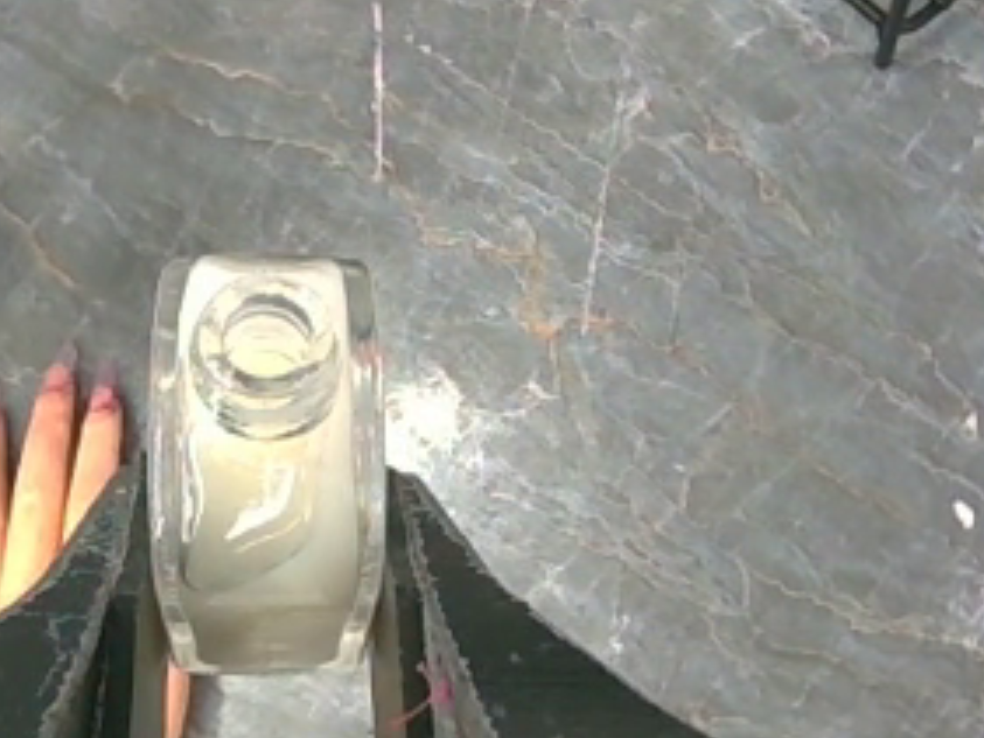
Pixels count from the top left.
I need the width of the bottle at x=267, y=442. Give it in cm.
2.2 centimetres

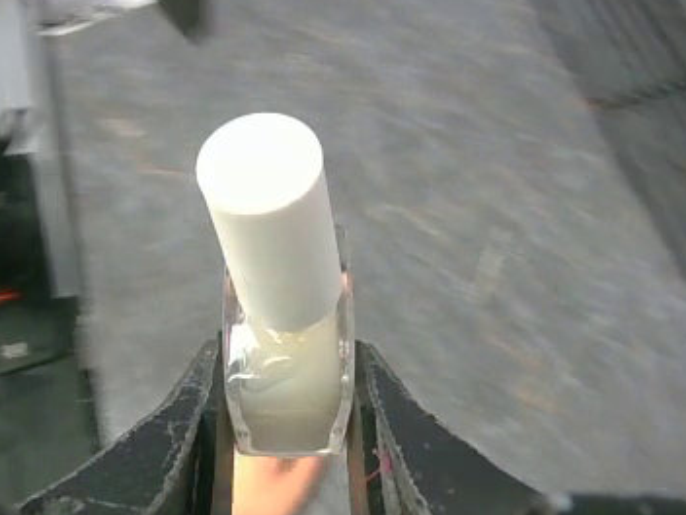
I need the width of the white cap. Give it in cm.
1.5 centimetres

